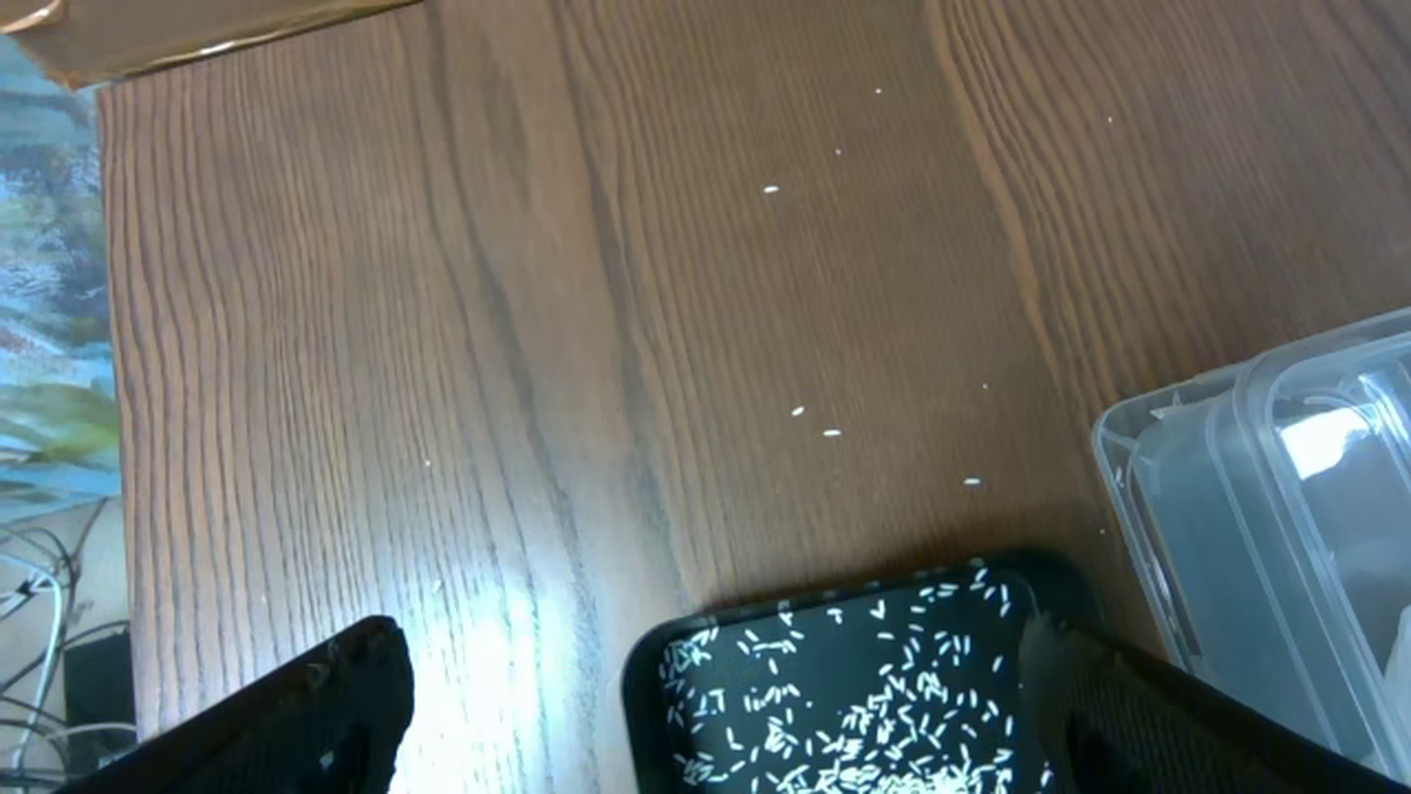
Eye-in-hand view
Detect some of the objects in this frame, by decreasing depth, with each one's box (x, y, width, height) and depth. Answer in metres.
- black plastic tray: [624, 551, 478, 243], 0.307 m
- clear plastic container: [1094, 311, 317, 472], 0.227 m

